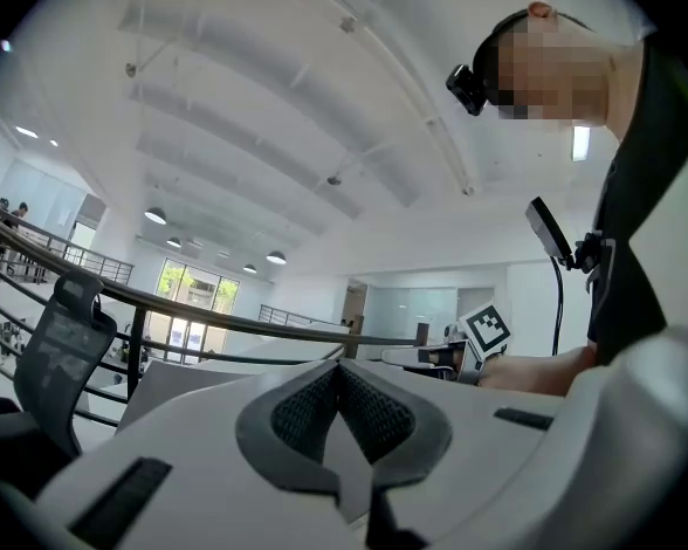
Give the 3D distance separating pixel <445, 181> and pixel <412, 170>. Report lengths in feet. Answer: roughly 2.1 feet
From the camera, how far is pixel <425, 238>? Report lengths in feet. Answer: roughly 10.1 feet
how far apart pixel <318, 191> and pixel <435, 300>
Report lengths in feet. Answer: roughly 13.5 feet
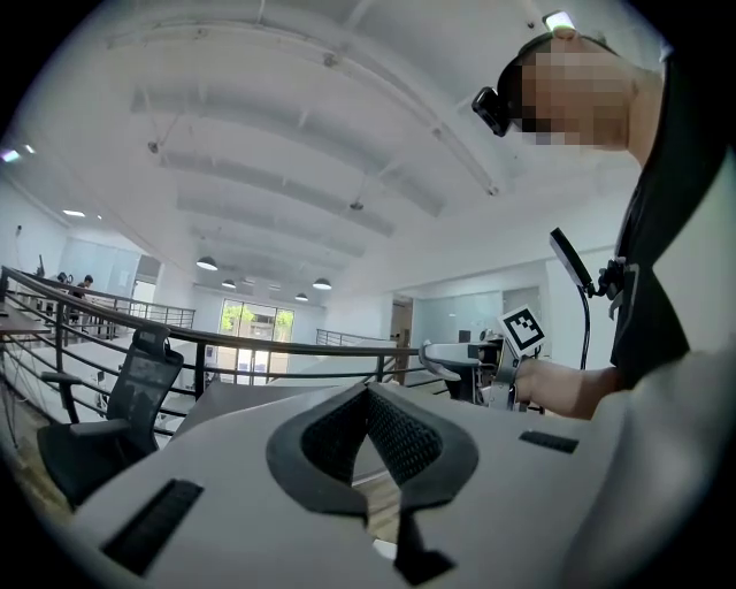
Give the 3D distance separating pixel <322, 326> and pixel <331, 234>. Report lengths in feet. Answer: roughly 13.6 feet
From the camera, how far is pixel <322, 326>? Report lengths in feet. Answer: roughly 24.3 feet
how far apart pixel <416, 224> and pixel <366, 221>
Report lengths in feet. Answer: roughly 4.0 feet
